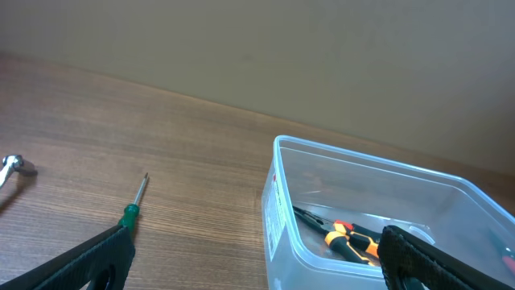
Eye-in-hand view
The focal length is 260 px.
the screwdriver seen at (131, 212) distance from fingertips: 0.227 m
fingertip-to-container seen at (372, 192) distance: 0.341 m
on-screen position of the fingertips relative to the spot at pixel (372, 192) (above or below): below
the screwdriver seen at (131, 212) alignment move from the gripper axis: 0.133 m to the left, then 0.112 m down
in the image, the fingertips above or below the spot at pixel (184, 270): above
